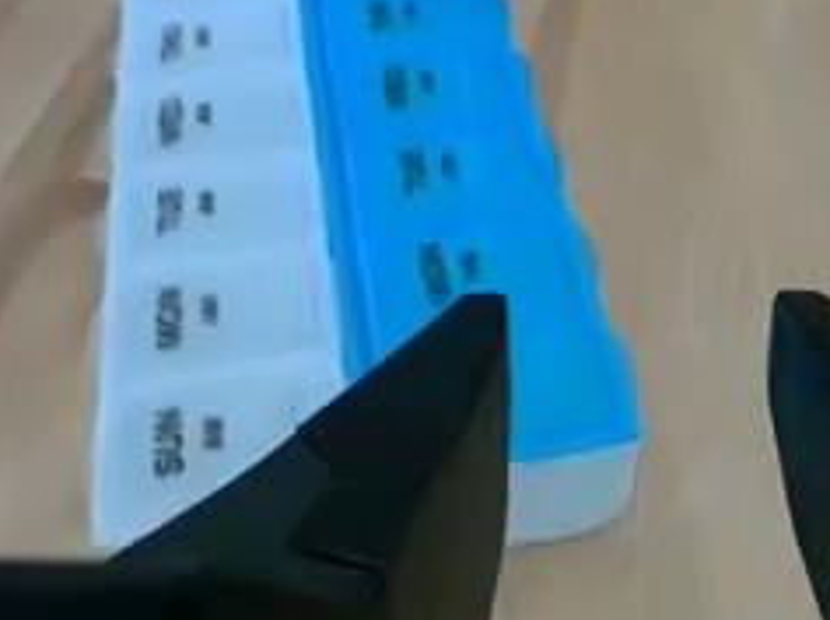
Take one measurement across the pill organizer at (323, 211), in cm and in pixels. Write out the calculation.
Actual size ≈ 9.3 cm
Opposite edges: (107, 207), (569, 204)
Size in the image = sqrt((569 - 107)^2 + (207 - 204)^2) = 462 px
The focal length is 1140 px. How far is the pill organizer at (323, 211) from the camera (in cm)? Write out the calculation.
Distance from the camera = focal length * actual size / size in the image = 1140 * 9.3 / 462 = 22.9 cm
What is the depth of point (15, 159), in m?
0.28
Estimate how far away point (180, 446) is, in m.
0.19
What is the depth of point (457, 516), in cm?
7.6
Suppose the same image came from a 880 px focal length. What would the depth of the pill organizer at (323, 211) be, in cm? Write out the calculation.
Distance from the camera = focal length * actual size / size in the image = 880 * 9.3 / 462 = 17.7 cm
